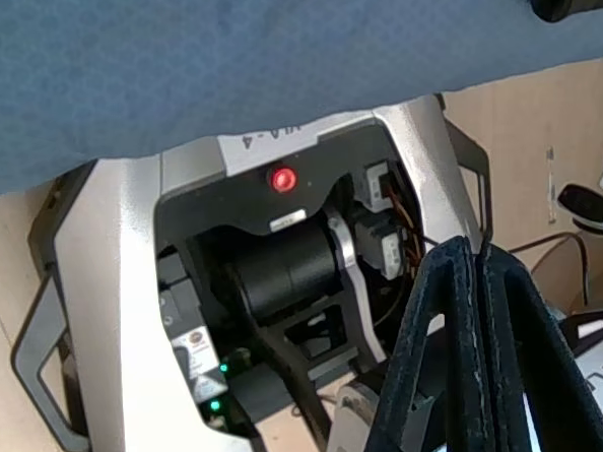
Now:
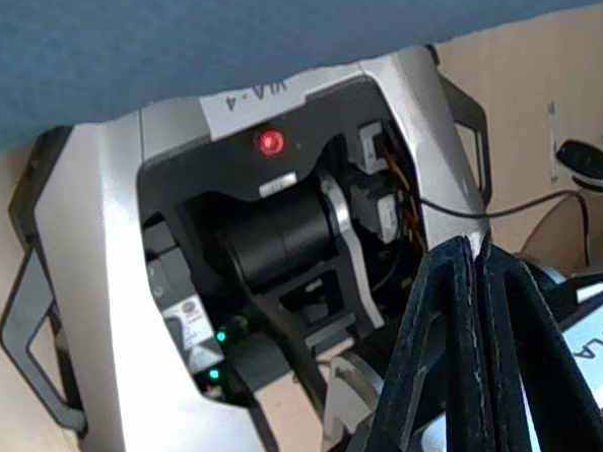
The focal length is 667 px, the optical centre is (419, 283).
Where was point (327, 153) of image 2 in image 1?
[335, 192]
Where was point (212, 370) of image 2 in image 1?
[214, 401]
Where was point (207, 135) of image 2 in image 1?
[223, 171]
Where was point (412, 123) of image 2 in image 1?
[417, 164]
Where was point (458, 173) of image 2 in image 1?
[460, 213]
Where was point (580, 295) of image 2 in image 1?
[580, 331]
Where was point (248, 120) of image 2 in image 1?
[262, 158]
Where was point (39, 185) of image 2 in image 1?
[61, 214]
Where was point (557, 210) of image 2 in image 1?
[556, 251]
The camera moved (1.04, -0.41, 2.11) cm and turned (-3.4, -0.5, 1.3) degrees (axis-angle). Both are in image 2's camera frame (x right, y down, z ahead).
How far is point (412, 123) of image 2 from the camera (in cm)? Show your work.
Same point in image 1: (417, 164)
Lens distortion: small
With the camera's turn undone = (417, 164) rotated by (3.4, 0.5, -1.3) degrees = (420, 123)
Disparity in x = 420 - 412 = 8 px, too small to triangulate
Depth by eye ≈ 74.9 cm
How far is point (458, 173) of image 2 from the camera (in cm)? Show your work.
Same point in image 1: (460, 213)
Lens distortion: small
With the camera's turn undone = (460, 213) rotated by (3.4, 0.5, -1.3) degrees = (464, 172)
Disparity in x = 464 - 458 = 6 px, too small to triangulate
Depth by eye ≈ 81.5 cm
